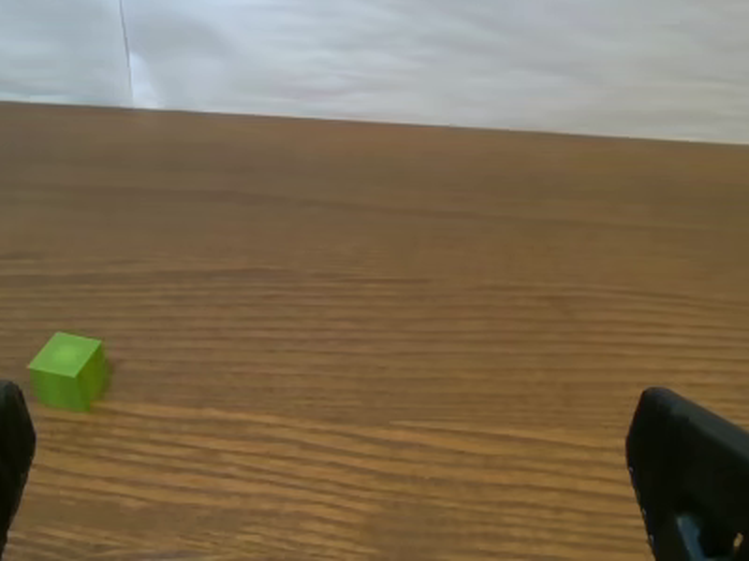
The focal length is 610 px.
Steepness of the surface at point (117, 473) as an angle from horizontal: 0 deg
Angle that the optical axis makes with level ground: 38 deg
